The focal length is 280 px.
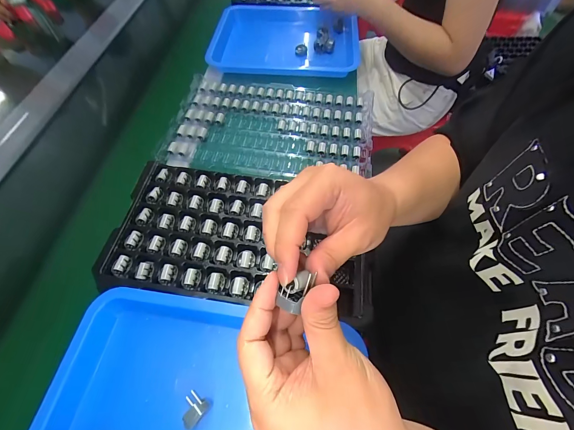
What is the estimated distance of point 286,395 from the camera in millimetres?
168

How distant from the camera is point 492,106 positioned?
30.3 centimetres

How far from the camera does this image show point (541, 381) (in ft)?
0.645

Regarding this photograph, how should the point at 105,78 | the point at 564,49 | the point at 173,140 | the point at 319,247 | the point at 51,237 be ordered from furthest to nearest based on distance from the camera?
1. the point at 51,237
2. the point at 105,78
3. the point at 173,140
4. the point at 564,49
5. the point at 319,247

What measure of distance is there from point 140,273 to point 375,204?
312 mm

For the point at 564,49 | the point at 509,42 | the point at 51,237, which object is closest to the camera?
the point at 564,49

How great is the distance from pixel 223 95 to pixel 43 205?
5.021 ft

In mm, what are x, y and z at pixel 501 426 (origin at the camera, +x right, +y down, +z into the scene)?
(171, 170, 234)

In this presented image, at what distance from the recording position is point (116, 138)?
4.968 feet

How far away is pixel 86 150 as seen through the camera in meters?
1.507

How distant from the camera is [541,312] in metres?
0.222

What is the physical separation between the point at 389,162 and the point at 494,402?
983 millimetres

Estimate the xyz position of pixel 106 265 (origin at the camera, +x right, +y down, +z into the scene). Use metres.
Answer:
(-0.246, 0.068, 0.378)

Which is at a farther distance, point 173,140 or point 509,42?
point 509,42

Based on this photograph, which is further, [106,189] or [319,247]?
[106,189]

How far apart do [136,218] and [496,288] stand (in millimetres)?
443

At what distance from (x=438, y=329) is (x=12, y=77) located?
73.88 inches

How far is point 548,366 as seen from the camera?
191 millimetres

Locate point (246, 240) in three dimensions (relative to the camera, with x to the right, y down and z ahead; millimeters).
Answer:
(-58, 35, 392)

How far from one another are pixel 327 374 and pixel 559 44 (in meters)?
0.346

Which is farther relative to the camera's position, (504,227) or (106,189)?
(106,189)

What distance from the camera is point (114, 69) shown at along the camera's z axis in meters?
1.332

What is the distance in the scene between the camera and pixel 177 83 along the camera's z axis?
1346 millimetres
